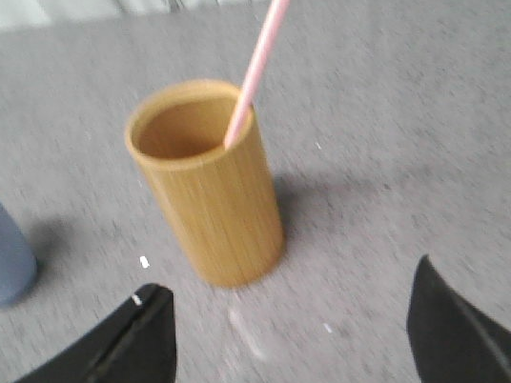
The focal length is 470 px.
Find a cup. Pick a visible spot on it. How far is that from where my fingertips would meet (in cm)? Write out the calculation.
Where the fingertips would meet: at (291, 314), depth ~ 11.7 cm
Cup: at (213, 191), depth ~ 27.7 cm
Ahead = object depth - fingertip depth = 27.7 - 11.7 = 16.0 cm
Right of the fingertips ~ -4.2 cm
Down from the fingertips ~ -2.9 cm
Straight-line distance = sqrt(ahead**2 + right**2 + down**2) = sqrt(16.0**2 + (-4.2)**2 + (-2.9)**2) = 16.8 cm
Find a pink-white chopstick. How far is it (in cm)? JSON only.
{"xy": [245, 96], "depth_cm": 28.0}
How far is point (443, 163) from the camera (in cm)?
40.7
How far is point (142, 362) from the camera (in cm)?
9.4
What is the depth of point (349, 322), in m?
0.323
